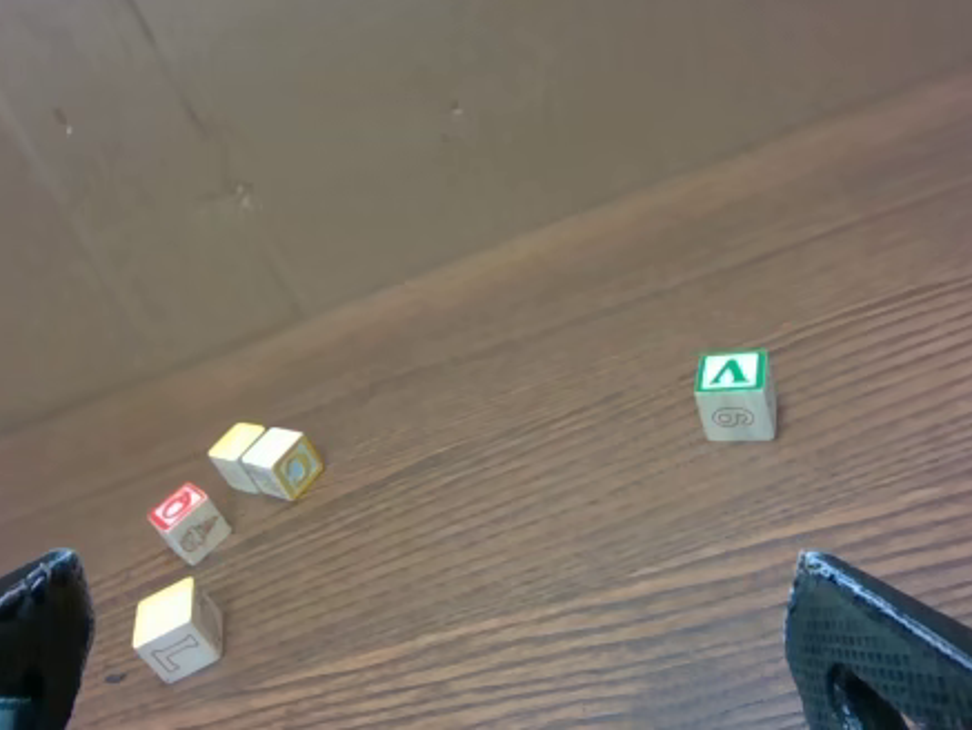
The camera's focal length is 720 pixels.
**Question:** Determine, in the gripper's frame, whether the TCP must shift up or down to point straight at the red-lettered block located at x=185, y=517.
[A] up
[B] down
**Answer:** [B] down

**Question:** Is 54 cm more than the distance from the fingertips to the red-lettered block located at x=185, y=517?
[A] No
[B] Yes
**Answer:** [B] Yes

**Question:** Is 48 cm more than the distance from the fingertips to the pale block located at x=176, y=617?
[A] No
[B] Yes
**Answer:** [B] Yes

